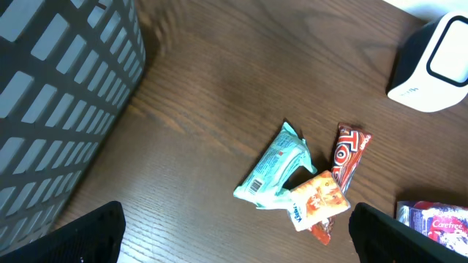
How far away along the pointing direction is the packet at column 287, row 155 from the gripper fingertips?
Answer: 0.198 m
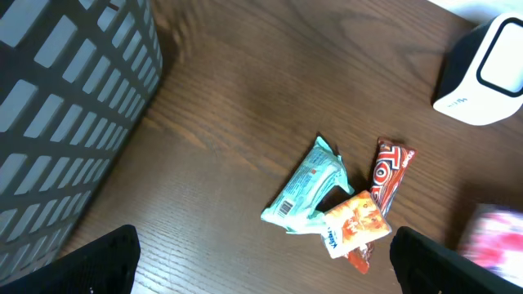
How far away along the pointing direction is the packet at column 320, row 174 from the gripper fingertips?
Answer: 0.198 m
